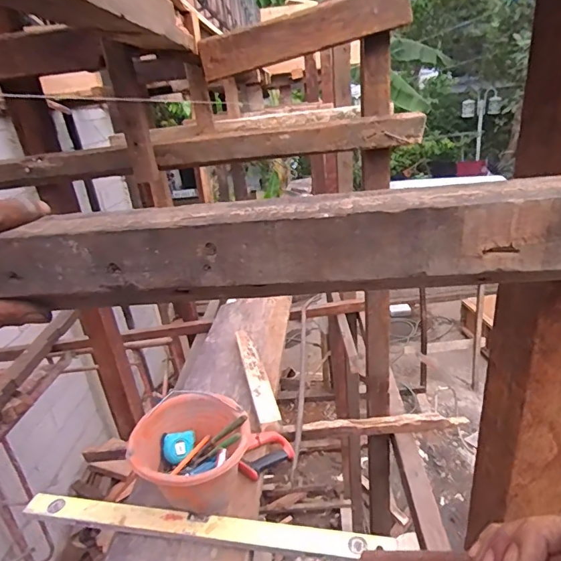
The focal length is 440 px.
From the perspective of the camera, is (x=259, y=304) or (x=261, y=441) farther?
(x=259, y=304)

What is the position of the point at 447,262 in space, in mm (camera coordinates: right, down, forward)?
(91, -10, 240)

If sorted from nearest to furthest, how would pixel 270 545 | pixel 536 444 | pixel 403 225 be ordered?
pixel 403 225, pixel 536 444, pixel 270 545

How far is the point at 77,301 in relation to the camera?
27.9cm

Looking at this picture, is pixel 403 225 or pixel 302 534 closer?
pixel 403 225

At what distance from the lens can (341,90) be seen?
151.2 cm

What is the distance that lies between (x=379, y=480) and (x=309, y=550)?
19.35 inches

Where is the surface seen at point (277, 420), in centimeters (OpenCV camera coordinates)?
(-0.8, 36.1, 113.5)

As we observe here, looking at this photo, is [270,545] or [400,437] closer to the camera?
[270,545]

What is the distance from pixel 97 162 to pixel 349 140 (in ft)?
1.669

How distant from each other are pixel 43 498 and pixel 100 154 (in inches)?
30.18

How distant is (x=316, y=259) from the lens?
0.245 meters

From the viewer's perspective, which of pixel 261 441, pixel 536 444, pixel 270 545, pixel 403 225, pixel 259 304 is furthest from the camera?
pixel 259 304

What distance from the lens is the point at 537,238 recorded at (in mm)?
231

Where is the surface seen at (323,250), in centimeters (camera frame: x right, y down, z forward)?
(2.3, -1.6, 24.3)

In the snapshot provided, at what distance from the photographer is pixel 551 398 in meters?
0.323

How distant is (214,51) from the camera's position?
82.3 centimetres

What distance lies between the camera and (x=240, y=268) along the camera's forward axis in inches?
9.81

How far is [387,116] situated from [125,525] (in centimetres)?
97.8

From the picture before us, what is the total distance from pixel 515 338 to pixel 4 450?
2791mm

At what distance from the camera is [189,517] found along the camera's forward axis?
0.912 meters

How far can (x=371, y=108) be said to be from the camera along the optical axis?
35.10 inches

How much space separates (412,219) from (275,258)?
7.5 centimetres
